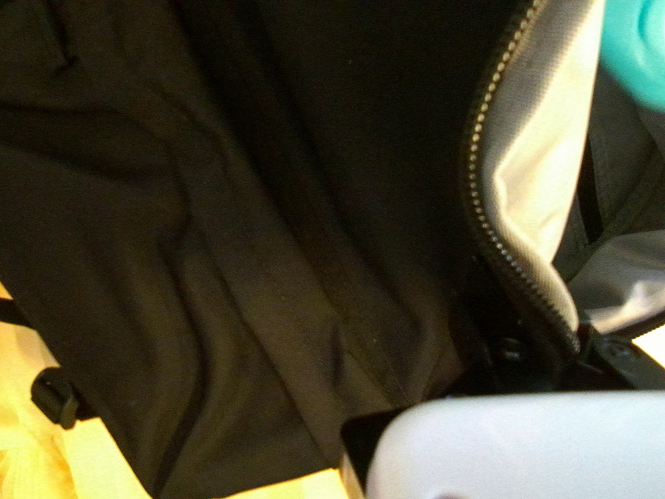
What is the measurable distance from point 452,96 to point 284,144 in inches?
3.50

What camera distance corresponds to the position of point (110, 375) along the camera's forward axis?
0.952ft

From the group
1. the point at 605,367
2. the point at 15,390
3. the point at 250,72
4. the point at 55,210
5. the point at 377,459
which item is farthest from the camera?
the point at 15,390

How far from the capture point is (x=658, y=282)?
20.5 cm

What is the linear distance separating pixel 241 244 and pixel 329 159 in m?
0.069

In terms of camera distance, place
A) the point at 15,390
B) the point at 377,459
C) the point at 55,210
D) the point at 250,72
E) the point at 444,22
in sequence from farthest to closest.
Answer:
the point at 15,390
the point at 55,210
the point at 250,72
the point at 444,22
the point at 377,459

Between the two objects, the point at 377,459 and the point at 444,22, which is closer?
the point at 377,459

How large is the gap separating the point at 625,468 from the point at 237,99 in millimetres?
245

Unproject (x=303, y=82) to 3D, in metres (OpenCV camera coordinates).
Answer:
(-0.015, -0.087, 0.252)

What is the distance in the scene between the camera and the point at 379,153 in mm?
251

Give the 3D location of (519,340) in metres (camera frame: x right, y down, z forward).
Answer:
(0.046, 0.022, 0.120)

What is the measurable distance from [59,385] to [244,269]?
0.148 m

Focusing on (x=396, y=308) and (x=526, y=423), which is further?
(x=396, y=308)

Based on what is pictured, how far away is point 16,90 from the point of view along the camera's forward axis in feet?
0.891

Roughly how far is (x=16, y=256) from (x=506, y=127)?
29.4 cm

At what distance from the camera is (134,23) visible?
0.262m

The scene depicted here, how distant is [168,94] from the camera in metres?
0.268

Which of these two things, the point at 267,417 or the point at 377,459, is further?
the point at 267,417

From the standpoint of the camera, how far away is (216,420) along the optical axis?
0.287 m

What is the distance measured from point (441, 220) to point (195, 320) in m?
0.154

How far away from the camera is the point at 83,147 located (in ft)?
0.917

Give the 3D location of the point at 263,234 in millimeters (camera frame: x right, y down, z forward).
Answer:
(-39, -8, 273)

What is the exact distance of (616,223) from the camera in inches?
9.04
